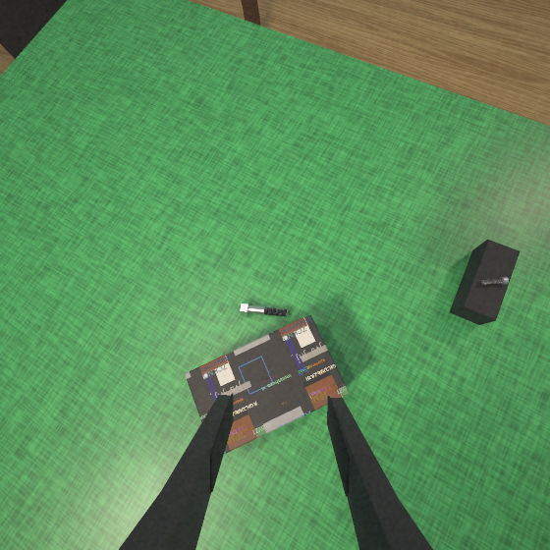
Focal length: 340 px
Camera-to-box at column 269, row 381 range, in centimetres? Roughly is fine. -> 26 cm, roughly.
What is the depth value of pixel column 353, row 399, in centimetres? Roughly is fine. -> It's 29 cm away.
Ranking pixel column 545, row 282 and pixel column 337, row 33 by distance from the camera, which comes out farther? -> Pixel column 337, row 33 is farther.
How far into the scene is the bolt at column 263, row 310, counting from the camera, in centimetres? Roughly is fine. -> I'd say 31 cm.
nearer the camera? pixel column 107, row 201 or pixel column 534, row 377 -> Pixel column 534, row 377 is closer to the camera.
